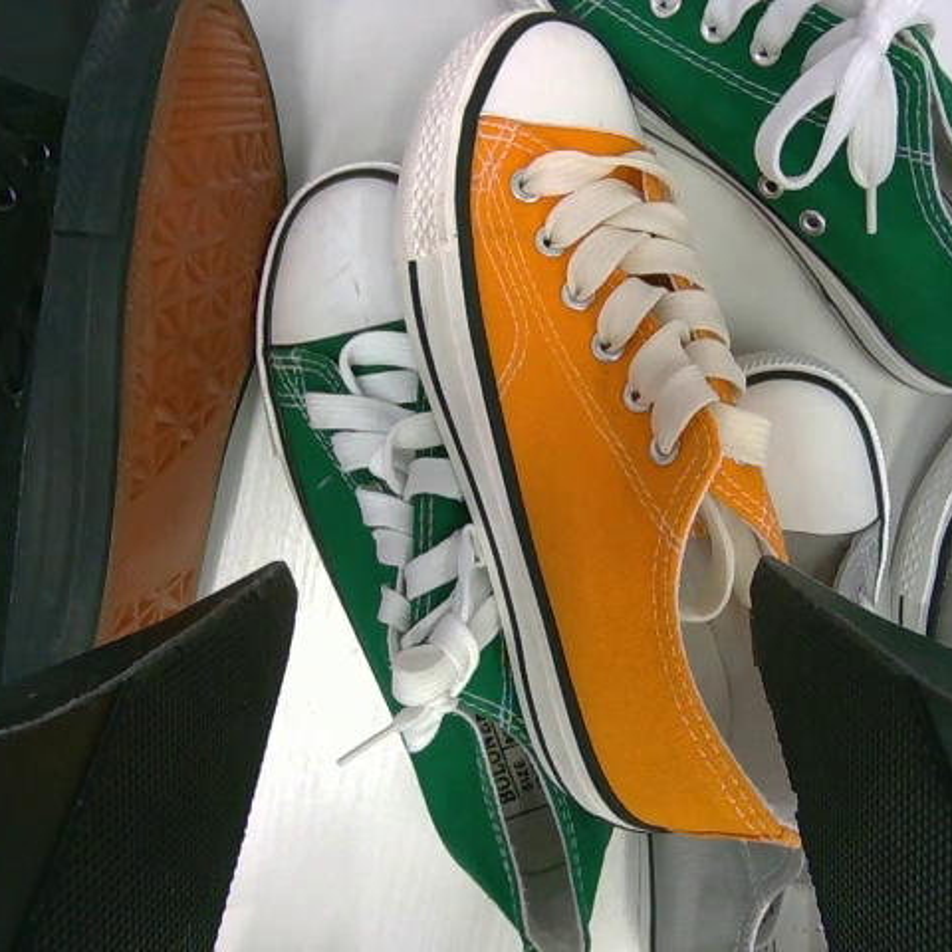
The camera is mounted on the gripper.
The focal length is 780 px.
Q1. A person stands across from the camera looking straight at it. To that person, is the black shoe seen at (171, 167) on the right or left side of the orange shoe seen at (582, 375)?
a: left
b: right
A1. b

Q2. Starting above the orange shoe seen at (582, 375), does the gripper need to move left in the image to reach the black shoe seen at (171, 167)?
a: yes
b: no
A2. a

